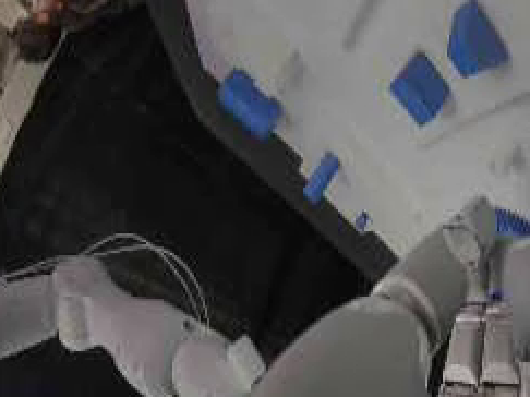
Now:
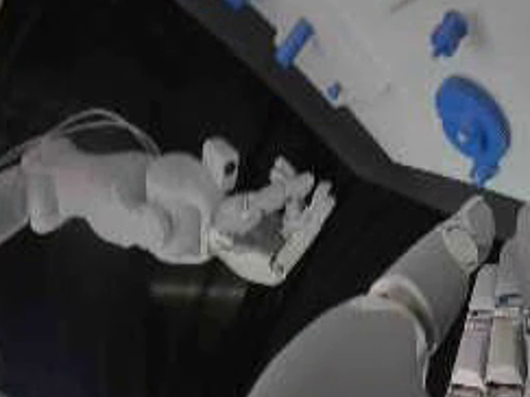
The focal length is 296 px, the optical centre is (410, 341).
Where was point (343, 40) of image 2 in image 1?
[373, 174]
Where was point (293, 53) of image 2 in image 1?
[320, 186]
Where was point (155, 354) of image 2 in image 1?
out of view
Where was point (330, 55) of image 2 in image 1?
[358, 188]
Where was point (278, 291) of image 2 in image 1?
out of view
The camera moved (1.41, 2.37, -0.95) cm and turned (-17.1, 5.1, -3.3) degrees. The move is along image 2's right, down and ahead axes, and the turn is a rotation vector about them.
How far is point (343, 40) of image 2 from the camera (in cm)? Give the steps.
In image 1: (373, 174)
Lens distortion: too large to triangulate
Depth by eye ≈ 19.5 cm
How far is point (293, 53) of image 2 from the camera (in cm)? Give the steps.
In image 1: (320, 186)
Lens distortion: too large to triangulate
Depth by eye ≈ 19.6 cm
